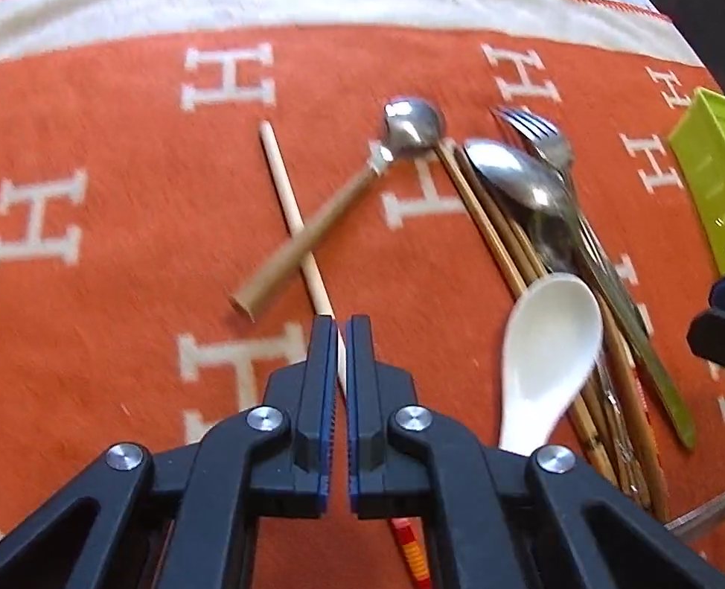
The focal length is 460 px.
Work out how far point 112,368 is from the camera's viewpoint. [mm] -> I'd say 149 millimeters.
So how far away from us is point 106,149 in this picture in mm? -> The camera is 173 millimeters from point 106,149.
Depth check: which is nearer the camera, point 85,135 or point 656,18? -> Point 85,135 is nearer the lens.
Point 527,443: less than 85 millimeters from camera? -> No.
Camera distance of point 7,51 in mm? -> Close to 174 millimeters.
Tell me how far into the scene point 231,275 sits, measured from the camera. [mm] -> Point 231,275 sits about 171 millimeters away.
